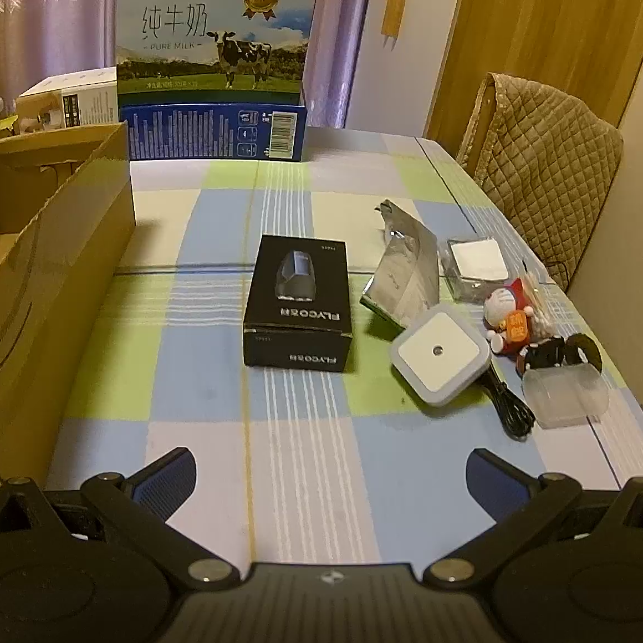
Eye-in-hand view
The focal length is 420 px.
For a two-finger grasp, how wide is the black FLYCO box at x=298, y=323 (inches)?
Maybe 3.0 in.

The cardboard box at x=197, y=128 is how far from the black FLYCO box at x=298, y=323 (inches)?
Around 16.3 in, point to point.

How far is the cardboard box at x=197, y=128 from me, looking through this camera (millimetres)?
Around 517 mm.

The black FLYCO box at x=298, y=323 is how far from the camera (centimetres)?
29.2 cm, roughly.

